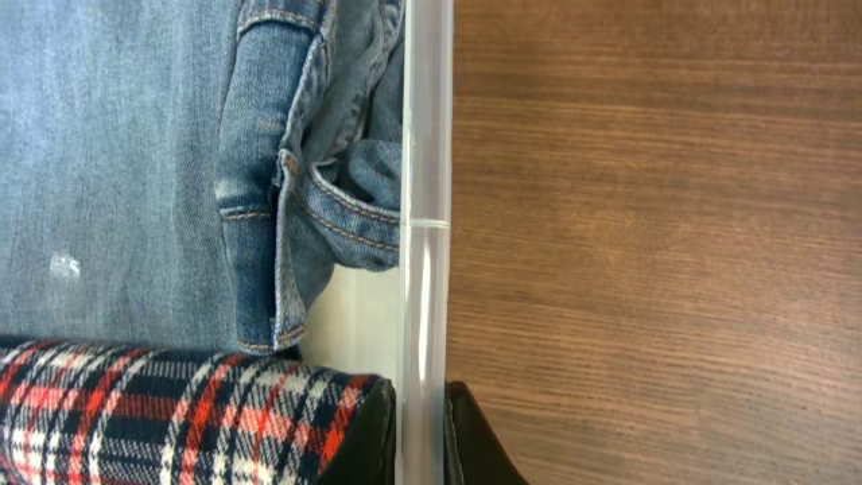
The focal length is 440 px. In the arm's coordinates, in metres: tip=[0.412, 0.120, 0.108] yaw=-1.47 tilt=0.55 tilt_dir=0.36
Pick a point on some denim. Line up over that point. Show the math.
Denim: pixel (154, 224)
Spot straight below the gripper: (464, 337)
Error right in the image: about -0.100 m
Error up in the image: about 0.045 m
Image right, in the arm's axes = (cos(yaw), sin(yaw)) = (cos(-1.47), sin(-1.47)) = (0.101, -0.995)
Image up, in the arm's axes = (-sin(yaw), cos(yaw)) = (0.995, 0.101)
Move = error right * image right + error up * image up = -0.100 * (0.101, -0.995) + 0.045 * (0.995, 0.101) = (0.035, 0.104) m
Goal = tip + move = (0.412, 0.120) + (0.035, 0.104) = (0.447, 0.224) m
Length of the move = sqrt(0.035^2 + 0.104^2) = 0.110 m
Lined up before the move (within 0.02 m)? 0.110 >= 0.02, so no
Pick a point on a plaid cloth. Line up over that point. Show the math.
Plaid cloth: pixel (124, 416)
Spot straight below the gripper: (464, 337)
Error right in the image: about -0.085 m
Error up in the image: about -0.012 m
Image right, in the arm's axes = (cos(yaw), sin(yaw)) = (cos(-1.47), sin(-1.47)) = (0.101, -0.995)
Image up, in the arm's axes = (-sin(yaw), cos(yaw)) = (0.995, 0.101)
Move = error right * image right + error up * image up = -0.085 * (0.101, -0.995) + (-0.012) * (0.995, 0.101) = (-0.021, 0.083) m
Goal = tip + move = (0.412, 0.120) + (-0.021, 0.083) = (0.391, 0.203) m
Length of the move = sqrt((-0.021)^2 + 0.083^2) = 0.086 m
Lined up before the move (within 0.02 m)? 0.086 >= 0.02, so no
